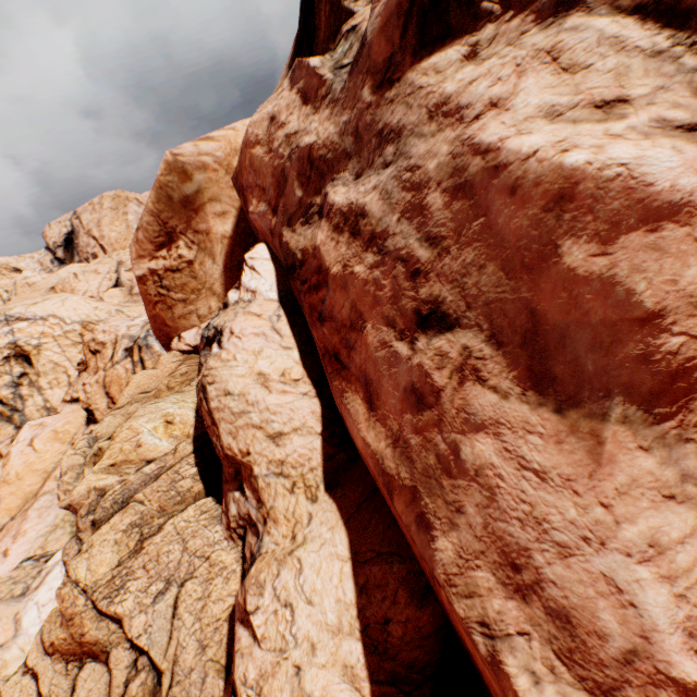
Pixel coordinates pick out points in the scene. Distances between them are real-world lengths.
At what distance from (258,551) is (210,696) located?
1306 mm

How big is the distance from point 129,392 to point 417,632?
5210 mm

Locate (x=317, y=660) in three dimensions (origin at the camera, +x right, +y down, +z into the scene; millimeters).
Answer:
(-215, 2158, 2410)

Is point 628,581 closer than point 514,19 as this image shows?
Yes

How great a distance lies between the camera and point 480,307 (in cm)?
178

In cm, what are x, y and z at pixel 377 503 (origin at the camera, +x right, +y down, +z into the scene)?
(23, 123, 275)

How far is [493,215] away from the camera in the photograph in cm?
171

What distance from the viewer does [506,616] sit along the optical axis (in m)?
1.48

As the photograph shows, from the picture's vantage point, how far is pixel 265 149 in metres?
4.02

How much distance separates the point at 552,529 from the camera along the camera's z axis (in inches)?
55.1

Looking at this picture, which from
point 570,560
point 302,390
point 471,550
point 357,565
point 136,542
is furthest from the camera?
point 136,542

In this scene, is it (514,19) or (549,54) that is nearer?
(549,54)

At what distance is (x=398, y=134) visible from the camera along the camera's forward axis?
2457mm

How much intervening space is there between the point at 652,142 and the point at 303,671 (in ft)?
11.5

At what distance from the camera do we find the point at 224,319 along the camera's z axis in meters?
3.67

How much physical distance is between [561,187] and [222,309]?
3511 millimetres

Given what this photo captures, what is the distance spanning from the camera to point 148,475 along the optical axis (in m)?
4.20

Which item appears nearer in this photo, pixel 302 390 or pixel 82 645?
pixel 302 390

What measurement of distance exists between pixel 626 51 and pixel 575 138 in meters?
0.51

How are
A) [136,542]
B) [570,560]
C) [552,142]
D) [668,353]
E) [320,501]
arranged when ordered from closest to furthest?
[668,353]
[570,560]
[552,142]
[320,501]
[136,542]

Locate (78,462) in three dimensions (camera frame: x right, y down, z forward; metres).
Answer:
(-3.80, 1.61, 4.92)

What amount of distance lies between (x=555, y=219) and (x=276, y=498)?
9.59 feet

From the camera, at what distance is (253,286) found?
3.89 metres
